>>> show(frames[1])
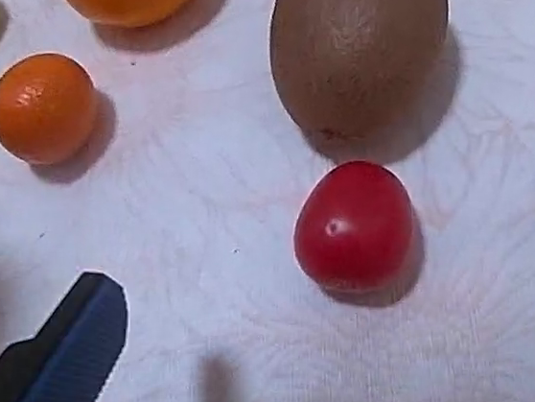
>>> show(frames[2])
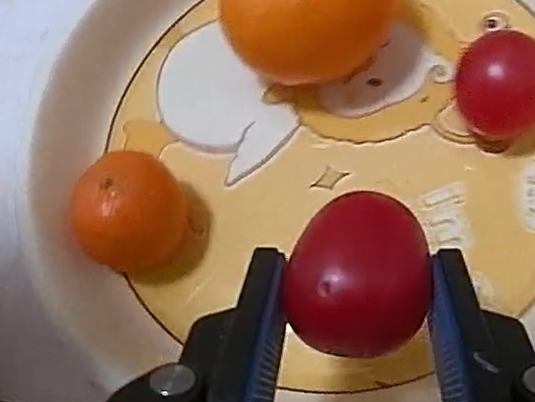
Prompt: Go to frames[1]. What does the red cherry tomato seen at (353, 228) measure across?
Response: 3.1cm.

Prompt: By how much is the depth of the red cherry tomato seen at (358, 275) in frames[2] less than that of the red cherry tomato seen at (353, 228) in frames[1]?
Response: 3.4cm.

